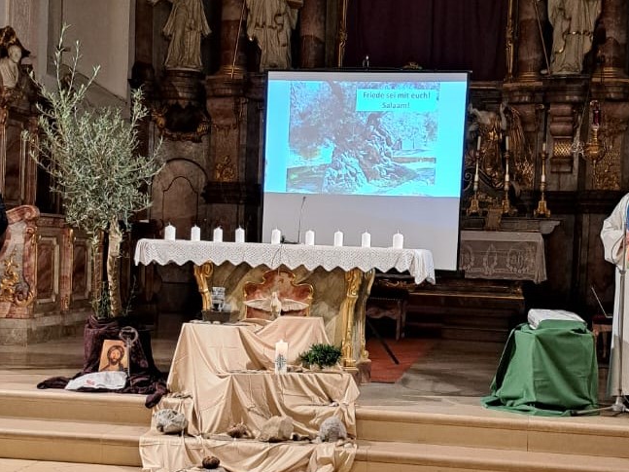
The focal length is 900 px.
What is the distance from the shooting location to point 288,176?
9164 mm

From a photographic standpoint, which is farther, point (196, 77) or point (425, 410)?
point (196, 77)

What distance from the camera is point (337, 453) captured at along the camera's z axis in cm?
515

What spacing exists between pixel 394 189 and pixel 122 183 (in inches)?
122

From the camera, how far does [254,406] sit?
5.47 meters

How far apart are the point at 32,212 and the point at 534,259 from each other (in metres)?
5.41

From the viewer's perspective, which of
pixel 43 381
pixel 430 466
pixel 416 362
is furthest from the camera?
pixel 416 362

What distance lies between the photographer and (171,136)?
40.2ft

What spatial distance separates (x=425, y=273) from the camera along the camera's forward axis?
6.39 m

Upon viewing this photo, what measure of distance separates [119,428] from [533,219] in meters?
6.46

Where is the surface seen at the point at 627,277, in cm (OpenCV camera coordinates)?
(208, 28, 589)

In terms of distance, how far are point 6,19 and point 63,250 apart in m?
2.95

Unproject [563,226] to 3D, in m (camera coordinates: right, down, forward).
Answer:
(3.09, -0.12, 11.04)

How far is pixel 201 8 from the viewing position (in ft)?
39.4

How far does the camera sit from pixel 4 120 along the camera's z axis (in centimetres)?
989

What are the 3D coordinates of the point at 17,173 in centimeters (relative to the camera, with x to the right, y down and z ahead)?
(-333, -70, 1018)

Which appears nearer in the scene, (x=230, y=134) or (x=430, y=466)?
(x=430, y=466)

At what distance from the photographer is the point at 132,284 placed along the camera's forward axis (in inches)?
386

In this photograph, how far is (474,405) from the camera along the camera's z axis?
19.2 feet

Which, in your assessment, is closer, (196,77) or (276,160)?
(276,160)

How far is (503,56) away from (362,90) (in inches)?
138

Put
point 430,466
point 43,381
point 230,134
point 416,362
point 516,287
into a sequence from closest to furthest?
point 430,466
point 43,381
point 416,362
point 516,287
point 230,134

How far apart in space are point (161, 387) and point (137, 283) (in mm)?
4262
